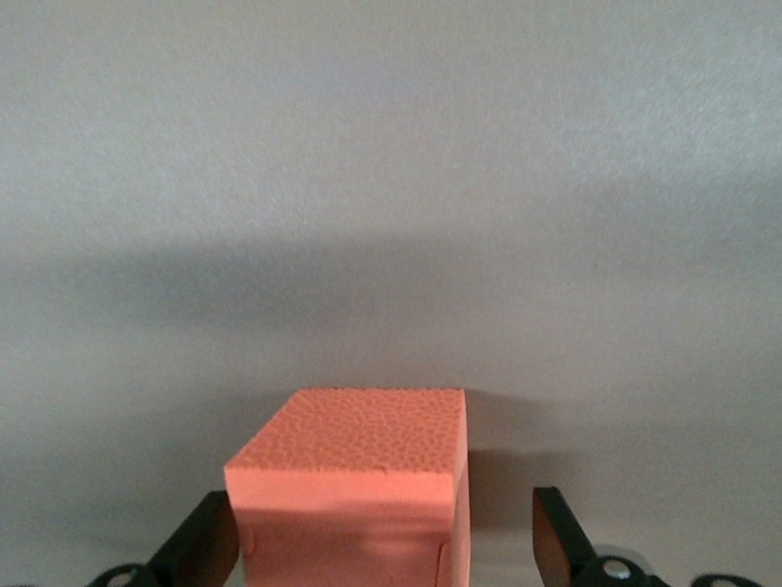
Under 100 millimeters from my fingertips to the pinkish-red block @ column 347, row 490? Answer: Yes
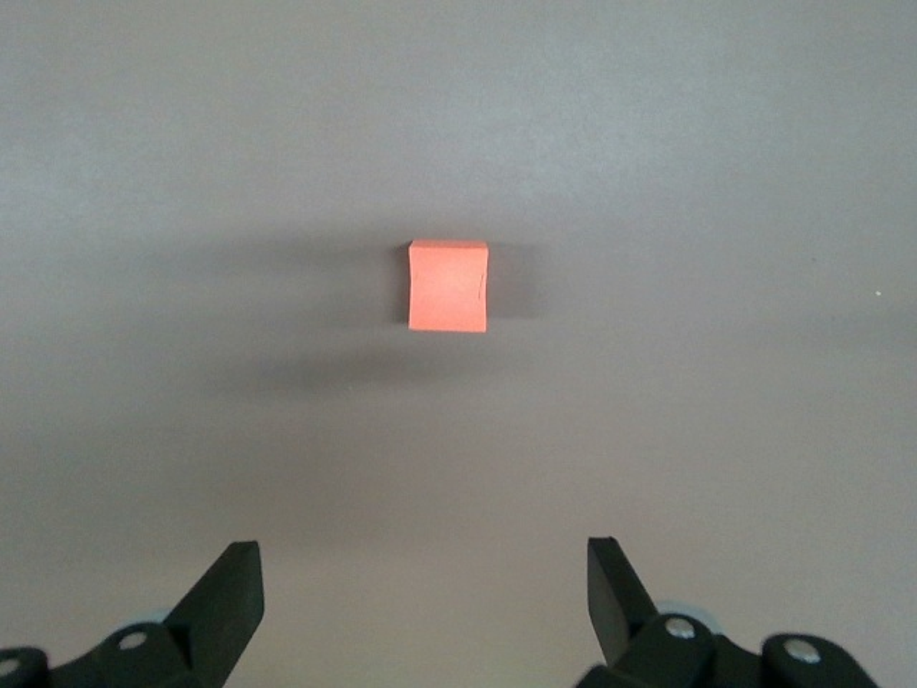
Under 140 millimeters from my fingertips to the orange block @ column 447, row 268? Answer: No
